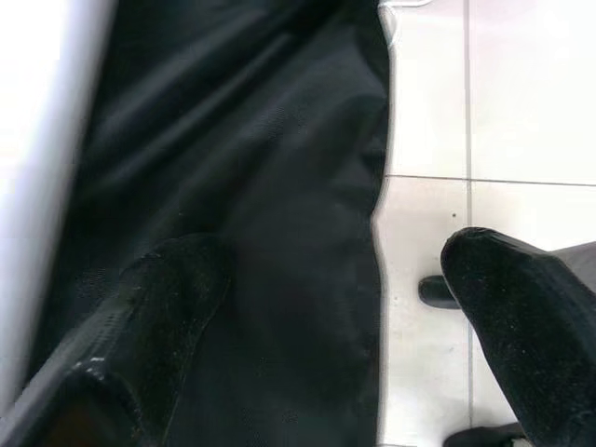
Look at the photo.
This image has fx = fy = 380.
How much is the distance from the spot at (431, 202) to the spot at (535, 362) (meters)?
0.72 m
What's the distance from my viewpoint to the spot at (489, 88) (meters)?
0.79 m
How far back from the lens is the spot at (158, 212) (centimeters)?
10 cm
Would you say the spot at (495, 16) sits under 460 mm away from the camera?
no
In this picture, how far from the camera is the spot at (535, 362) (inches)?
3 in
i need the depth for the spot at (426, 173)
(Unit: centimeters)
77 cm
